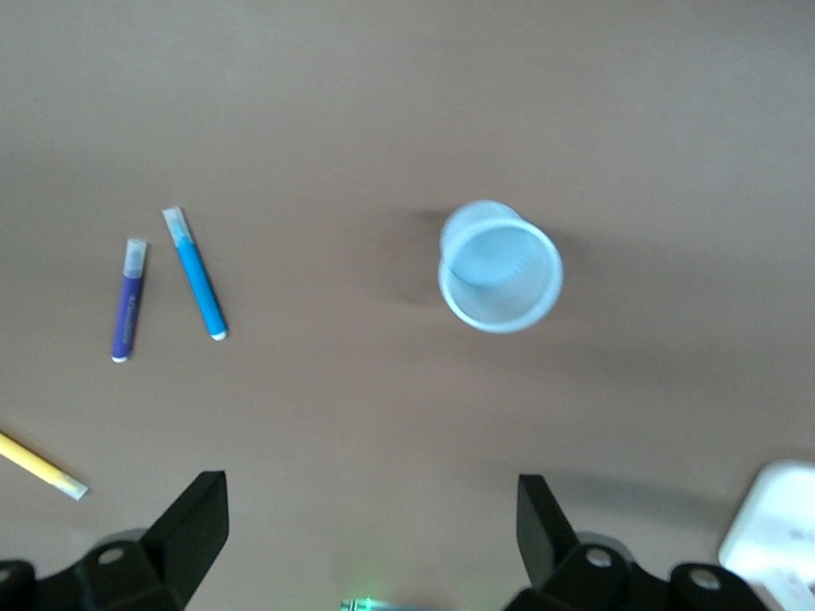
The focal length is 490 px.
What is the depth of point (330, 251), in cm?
46.9
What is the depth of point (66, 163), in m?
0.442
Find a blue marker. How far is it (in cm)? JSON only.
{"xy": [194, 273], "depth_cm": 46.8}
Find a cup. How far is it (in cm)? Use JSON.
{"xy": [501, 266], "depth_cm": 46.7}
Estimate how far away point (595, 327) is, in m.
0.494
